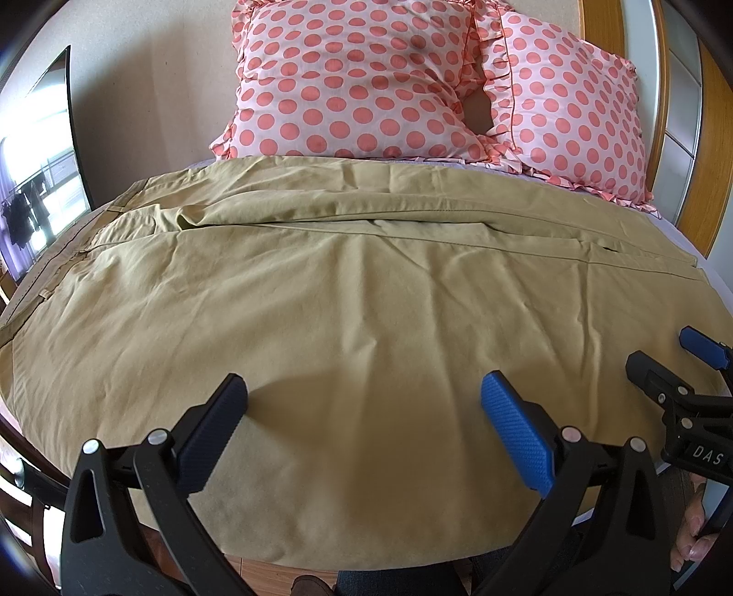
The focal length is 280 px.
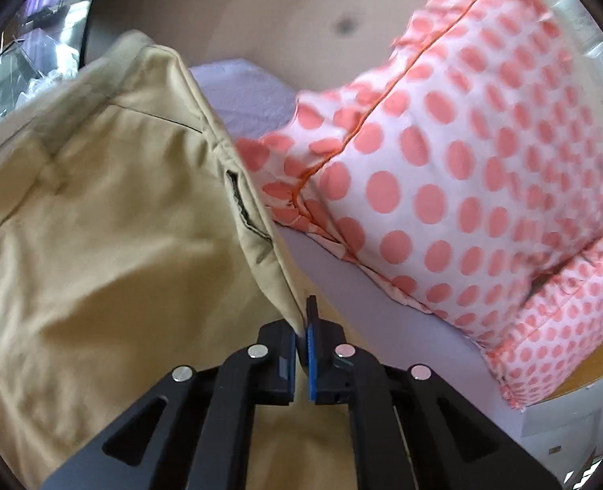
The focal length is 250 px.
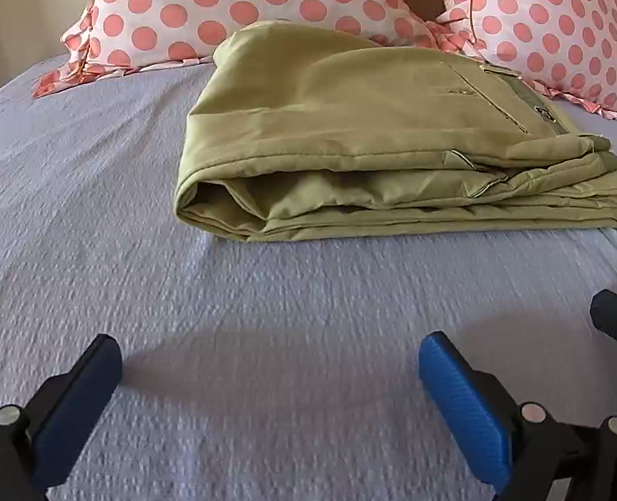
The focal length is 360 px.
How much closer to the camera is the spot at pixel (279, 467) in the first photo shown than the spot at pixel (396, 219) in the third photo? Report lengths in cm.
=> 6.4 cm
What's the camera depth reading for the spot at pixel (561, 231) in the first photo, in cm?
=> Roughly 20.6 cm
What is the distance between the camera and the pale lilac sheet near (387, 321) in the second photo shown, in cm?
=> Roughly 19.0 cm
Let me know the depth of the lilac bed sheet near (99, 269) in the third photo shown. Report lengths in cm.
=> Roughly 12.8 cm
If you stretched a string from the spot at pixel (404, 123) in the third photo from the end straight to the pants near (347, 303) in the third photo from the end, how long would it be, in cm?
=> Roughly 32.8 cm
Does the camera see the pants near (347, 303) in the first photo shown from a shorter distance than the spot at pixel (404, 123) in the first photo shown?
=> Yes
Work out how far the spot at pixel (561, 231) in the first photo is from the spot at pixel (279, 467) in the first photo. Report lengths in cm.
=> Roughly 27.2 cm
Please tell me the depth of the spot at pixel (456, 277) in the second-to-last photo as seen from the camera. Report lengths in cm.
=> Roughly 18.0 cm
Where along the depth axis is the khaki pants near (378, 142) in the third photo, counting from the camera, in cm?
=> Roughly 14.3 cm
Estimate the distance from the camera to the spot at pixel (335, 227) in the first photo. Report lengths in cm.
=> Roughly 20.9 cm
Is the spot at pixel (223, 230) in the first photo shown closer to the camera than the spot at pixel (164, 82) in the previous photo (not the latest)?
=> No
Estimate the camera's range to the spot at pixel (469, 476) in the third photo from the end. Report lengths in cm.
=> Roughly 8.2 cm
